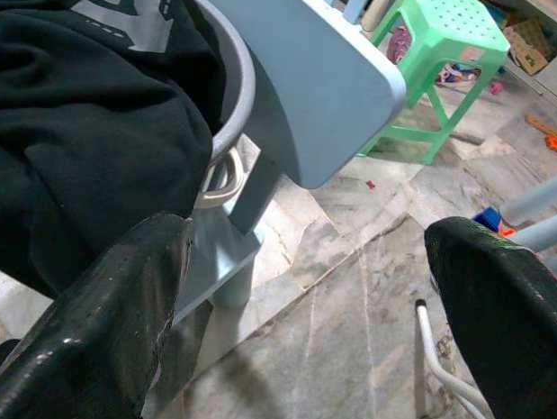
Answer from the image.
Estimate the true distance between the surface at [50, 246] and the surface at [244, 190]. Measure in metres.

approximately 0.360 metres

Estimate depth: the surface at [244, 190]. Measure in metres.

approximately 0.578 metres

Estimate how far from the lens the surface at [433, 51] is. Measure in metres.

approximately 0.923 metres

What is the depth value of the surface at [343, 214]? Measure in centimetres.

approximately 105.8 centimetres

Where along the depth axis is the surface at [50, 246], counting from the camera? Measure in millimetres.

approximately 234 millimetres

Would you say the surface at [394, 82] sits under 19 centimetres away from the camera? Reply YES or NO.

NO

